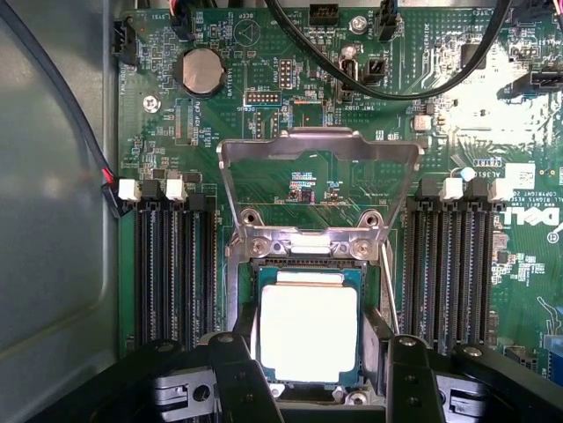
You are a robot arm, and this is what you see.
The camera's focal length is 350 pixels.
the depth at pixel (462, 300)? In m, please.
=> 0.155
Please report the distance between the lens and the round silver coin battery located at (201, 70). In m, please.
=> 0.155
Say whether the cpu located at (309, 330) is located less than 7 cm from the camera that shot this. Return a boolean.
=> false
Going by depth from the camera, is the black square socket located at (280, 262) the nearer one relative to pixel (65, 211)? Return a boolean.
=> false
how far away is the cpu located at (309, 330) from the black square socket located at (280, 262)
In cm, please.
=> 3.2
